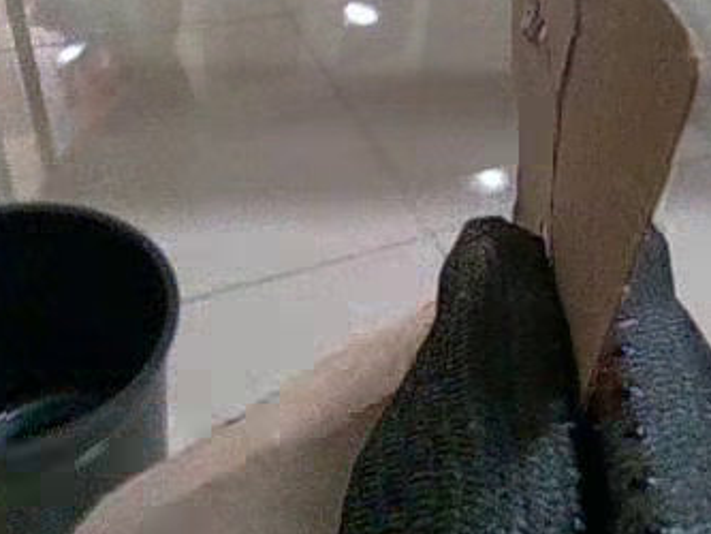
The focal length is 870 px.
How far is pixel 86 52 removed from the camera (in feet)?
4.18

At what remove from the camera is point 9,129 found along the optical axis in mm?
1160

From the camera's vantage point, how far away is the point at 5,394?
89.3 centimetres

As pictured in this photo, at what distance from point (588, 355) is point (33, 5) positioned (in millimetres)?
1422

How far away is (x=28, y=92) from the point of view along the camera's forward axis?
1209 mm

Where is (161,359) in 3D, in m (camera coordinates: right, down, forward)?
(-0.142, 0.068, 0.685)

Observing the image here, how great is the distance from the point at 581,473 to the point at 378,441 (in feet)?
0.05

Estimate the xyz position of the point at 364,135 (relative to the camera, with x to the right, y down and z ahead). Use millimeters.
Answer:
(14, -182, 1201)

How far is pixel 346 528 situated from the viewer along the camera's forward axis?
0.06m

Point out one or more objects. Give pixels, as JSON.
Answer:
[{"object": "thin brown cardboard scrap", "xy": [581, 127]}]

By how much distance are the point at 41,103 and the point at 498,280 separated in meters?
1.22

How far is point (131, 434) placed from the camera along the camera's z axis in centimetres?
71.6

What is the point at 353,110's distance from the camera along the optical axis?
123.4 cm

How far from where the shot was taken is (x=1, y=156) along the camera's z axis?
112.6 cm
